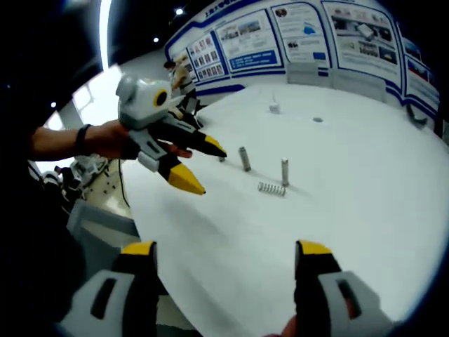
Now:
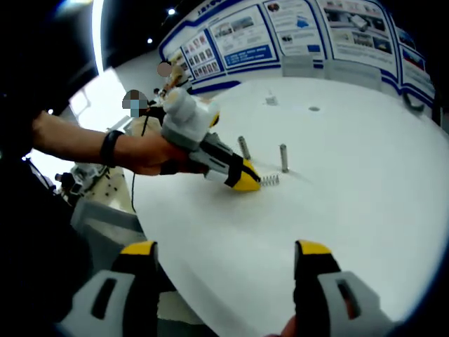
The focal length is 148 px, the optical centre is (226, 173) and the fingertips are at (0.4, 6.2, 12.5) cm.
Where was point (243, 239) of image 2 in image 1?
[242, 246]
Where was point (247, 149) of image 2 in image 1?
[248, 160]
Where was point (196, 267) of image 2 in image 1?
[194, 270]
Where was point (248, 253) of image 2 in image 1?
[246, 260]
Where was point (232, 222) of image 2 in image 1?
[233, 228]
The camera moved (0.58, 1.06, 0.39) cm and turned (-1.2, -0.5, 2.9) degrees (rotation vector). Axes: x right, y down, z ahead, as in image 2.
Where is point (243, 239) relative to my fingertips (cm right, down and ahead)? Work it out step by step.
Match in image 1: (242, 246)
Lens distortion: small
With the camera's turn undone = (242, 246) rotated by (1.2, 0.5, -2.9) degrees = (247, 241)
Parallax in x = 247 − 243 = 4 px, too small to triangulate
Depth by eye ≈ 20.1 cm
Right of the camera ≈ 2.5 cm
Down from the camera ≈ 9.6 cm
Offset = (right, down, depth) − fingertips = (2.5, 9.6, 20.1) − (0.4, 6.2, 12.5) = (2.1, 3.4, 7.6) cm
Between the fingers? no
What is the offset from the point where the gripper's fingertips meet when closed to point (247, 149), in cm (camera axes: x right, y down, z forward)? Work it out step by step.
Match in image 1: (248, 160)
Lens distortion: small
With the camera's turn undone = (248, 160) rotated by (1.2, 0.5, -2.9) degrees = (249, 156)
Parallax in y = 156 − 149 = 7 px, too small to triangulate
Depth by eye ≈ 30.6 cm
Right of the camera ≈ 4.3 cm
Down from the camera ≈ -5.2 cm
Offset = (right, down, depth) − fingertips = (4.3, -5.2, 30.6) − (0.4, 6.2, 12.5) = (3.9, -11.4, 18.1) cm
Between the fingers? no
